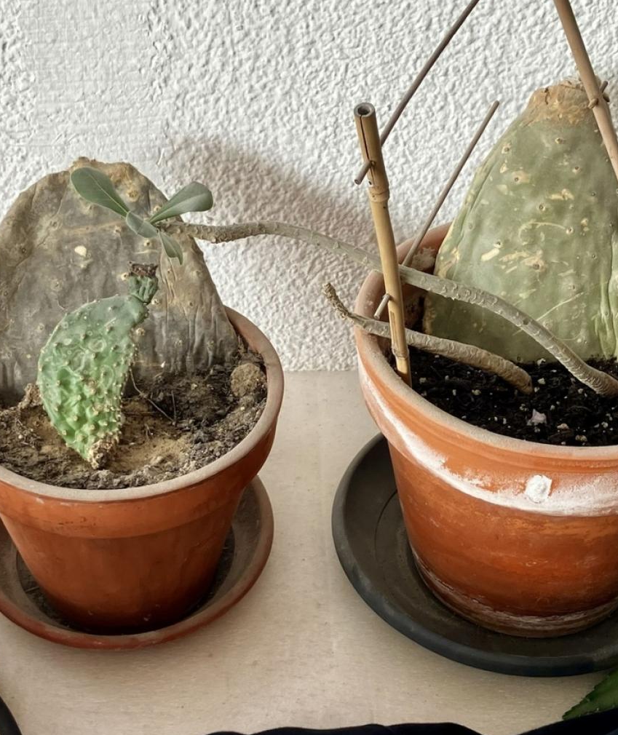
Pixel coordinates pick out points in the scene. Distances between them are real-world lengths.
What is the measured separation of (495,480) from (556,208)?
217 mm

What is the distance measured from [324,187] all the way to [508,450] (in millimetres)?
321

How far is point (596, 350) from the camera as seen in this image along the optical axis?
77cm

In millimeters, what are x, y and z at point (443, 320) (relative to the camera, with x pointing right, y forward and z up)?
(102, 790, 36)

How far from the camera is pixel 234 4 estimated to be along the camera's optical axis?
2.50 feet

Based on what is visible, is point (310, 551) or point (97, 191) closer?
point (97, 191)

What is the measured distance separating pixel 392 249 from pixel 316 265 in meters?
0.30

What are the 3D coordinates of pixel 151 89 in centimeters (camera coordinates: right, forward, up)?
(-12, 80, 22)

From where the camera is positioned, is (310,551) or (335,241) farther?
(310,551)

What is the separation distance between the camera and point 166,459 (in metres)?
0.72

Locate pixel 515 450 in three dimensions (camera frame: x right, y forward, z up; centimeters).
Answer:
(12, 63, -5)

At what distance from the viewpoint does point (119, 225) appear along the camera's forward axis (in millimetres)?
767

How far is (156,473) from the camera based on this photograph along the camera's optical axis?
0.70 meters

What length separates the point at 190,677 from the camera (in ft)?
2.48

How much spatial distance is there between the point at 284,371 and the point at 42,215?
0.31 meters

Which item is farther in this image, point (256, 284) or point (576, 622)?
point (256, 284)

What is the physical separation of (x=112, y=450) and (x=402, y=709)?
264 mm

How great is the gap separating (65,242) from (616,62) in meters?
0.45

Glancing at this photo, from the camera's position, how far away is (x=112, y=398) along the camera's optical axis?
71 cm

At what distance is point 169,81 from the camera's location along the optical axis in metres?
0.80

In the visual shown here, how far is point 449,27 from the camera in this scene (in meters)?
0.78
